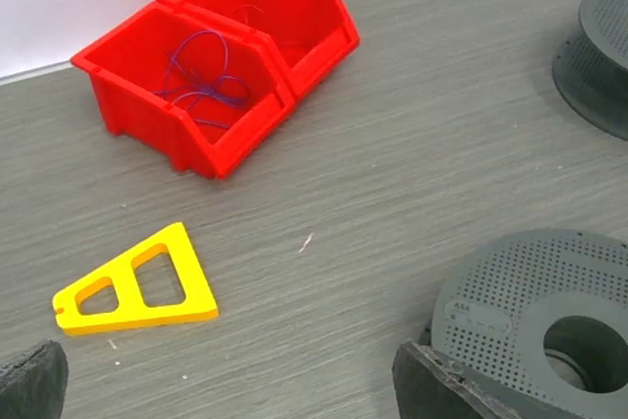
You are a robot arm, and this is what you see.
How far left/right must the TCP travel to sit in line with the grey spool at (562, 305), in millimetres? 216mm to the right
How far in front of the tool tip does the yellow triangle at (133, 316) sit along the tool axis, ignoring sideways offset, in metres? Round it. ~0.19m
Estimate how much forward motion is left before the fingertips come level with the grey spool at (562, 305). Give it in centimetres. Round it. ~15cm
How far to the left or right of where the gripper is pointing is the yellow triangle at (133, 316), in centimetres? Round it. 9cm to the left
